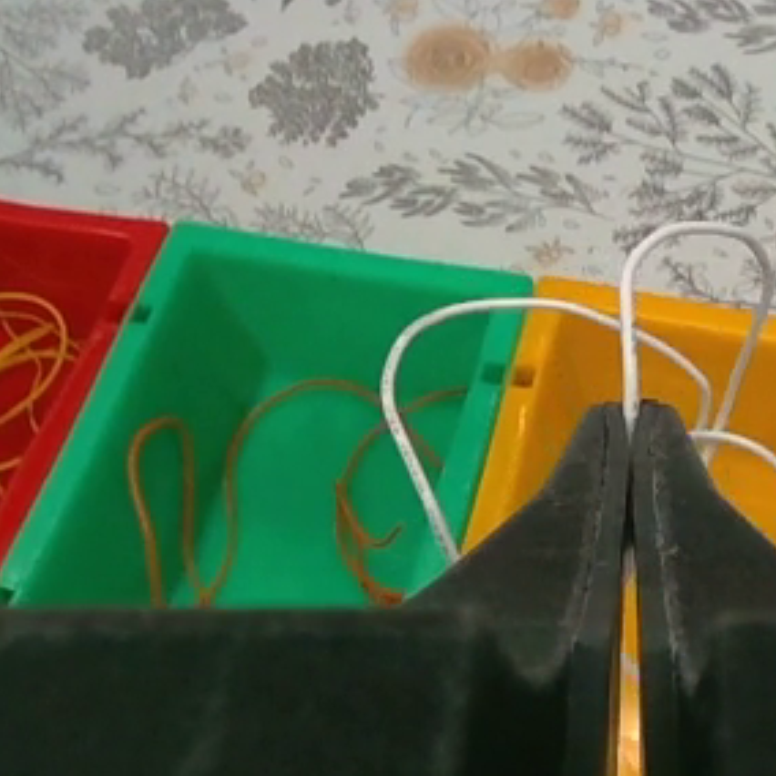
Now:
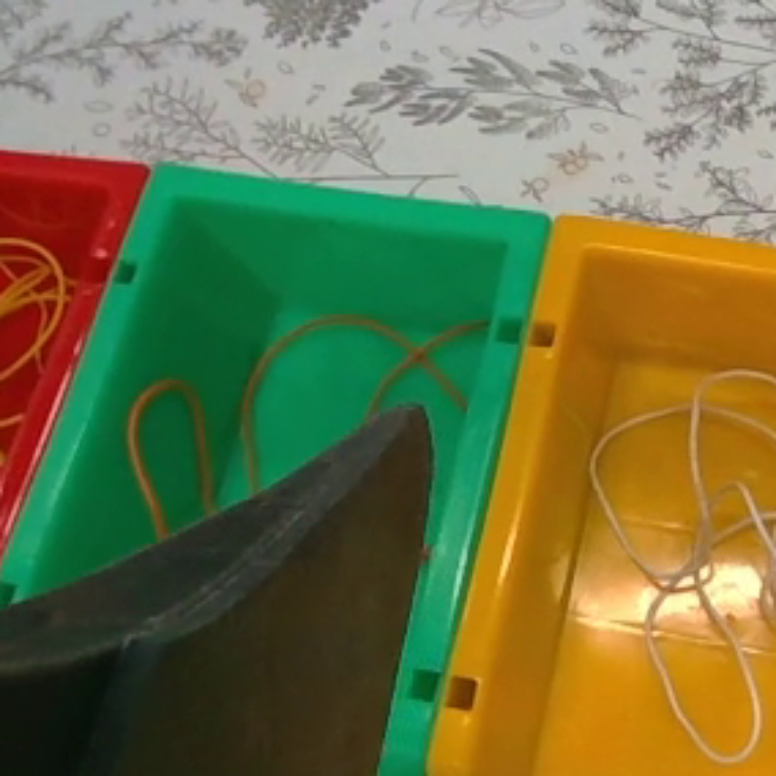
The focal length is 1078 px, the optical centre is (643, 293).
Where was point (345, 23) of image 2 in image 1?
[344, 126]
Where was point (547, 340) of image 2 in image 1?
[528, 381]
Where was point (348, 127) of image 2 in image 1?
[341, 215]
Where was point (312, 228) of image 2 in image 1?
[315, 283]
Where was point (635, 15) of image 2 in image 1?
[607, 130]
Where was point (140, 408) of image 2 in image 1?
[141, 439]
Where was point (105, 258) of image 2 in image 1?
[121, 302]
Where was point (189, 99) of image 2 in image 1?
[194, 186]
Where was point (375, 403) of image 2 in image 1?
[353, 460]
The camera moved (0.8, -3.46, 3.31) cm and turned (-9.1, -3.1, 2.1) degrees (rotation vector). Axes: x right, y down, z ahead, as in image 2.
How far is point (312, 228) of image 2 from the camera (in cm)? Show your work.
In image 1: (315, 283)
Lens distortion: small
Without the rotation = (315, 283) rotated by (9.1, 3.1, -2.1) degrees = (371, 123)
Disparity in y = 123 − 228 = -105 px
Pixels from centre = 123 − 293 = -170 px
Depth = (focal length × move down − pixels from centre × move ahead) / disparity = (1078 × (-3.46) − (-170) × 3.31) / (-105) = (-3729.88 − (-562.7)) / (-105) = -3167.18 / (-105) = 30.2 cm
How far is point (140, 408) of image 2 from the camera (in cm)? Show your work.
In image 1: (141, 439)
Lens distortion: small
Without the rotation = (141, 439) rotated by (9.1, 3.1, -2.1) degrees = (217, 282)
Disparity in y = 282 − 408 = -126 px
Pixels from centre = 282 − 293 = -11 px
Depth = (focal length × move down − pixels from centre × move ahead) / disparity = (1078 × (-3.46) − (-11) × 3.31) / (-126) = (-3729.88 − (-36.41)) / (-126) = -3693.47 / (-126) = 29.3 cm
